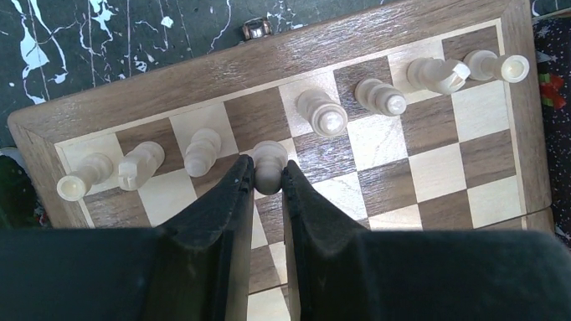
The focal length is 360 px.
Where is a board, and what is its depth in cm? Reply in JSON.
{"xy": [438, 168], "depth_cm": 21.0}
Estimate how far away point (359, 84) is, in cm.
19.2
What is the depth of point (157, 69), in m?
0.191
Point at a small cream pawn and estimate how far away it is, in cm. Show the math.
Location: (204, 147)
Endpoints: (188, 146), (216, 160)
Apparent size = √((216 - 188)² + (160 - 146)²) = 31 px
Actual size ≈ 1.5 cm
Depth = focal length · actual size / apparent size = 360 · 1.5 / 31 = 17.4 cm
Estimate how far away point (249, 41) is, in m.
0.194
